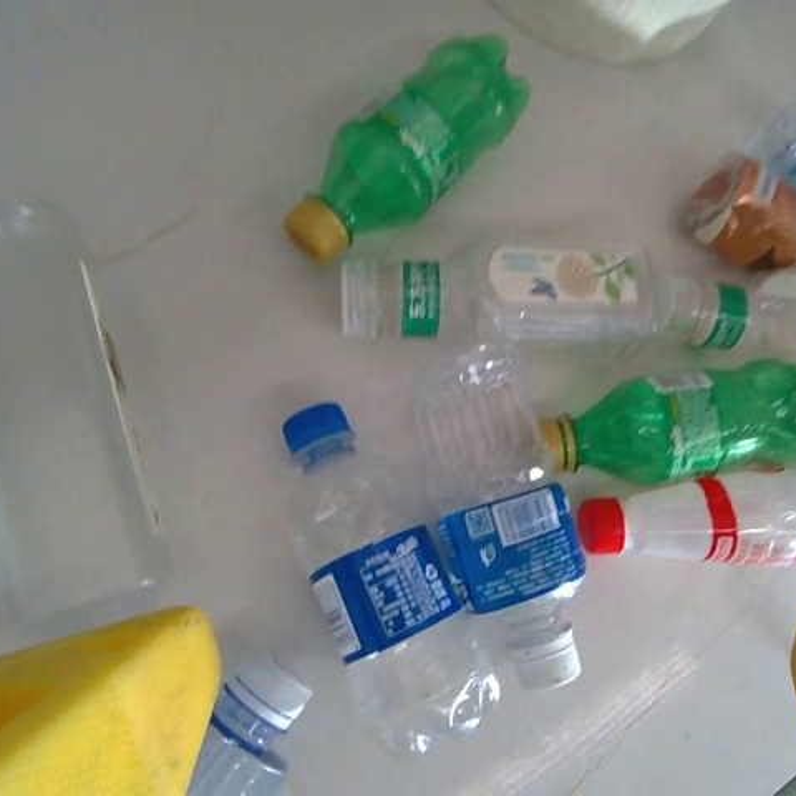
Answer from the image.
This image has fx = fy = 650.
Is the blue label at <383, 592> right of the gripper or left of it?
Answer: left
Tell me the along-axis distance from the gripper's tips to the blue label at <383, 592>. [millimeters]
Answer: 138 mm
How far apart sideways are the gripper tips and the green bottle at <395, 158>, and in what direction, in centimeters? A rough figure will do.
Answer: 5 cm left
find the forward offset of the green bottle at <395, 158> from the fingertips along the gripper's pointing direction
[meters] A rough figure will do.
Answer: 0.27 m
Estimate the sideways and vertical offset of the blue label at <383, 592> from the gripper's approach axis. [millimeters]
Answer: 48 mm left; 117 mm down
